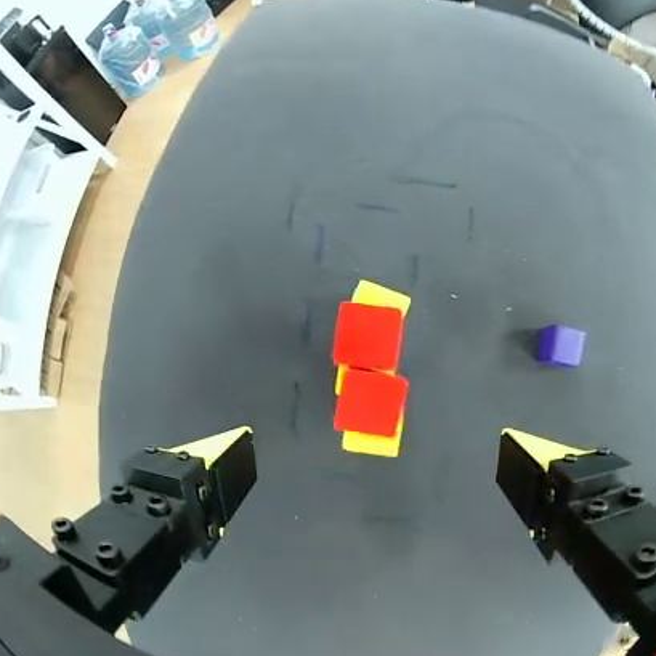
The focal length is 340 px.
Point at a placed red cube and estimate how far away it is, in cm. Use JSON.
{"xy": [371, 400], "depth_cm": 15.5}
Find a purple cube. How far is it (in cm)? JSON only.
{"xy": [560, 344], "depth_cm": 24.4}
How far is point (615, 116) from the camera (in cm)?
32.3
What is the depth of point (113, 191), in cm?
104.6
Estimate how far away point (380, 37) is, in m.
0.33
